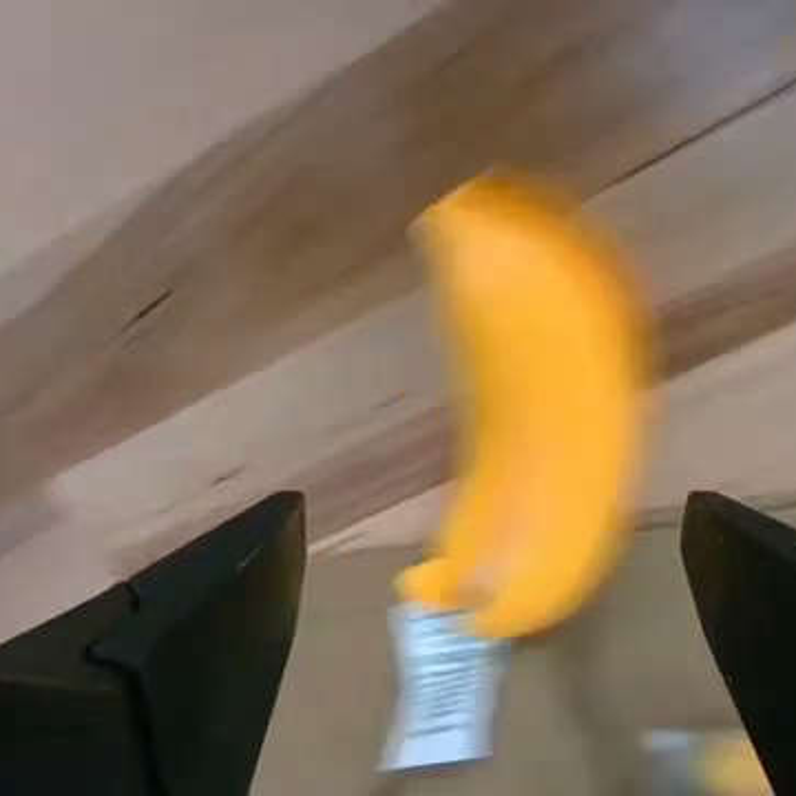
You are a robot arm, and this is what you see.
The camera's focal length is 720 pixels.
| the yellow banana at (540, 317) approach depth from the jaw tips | 3 centimetres |
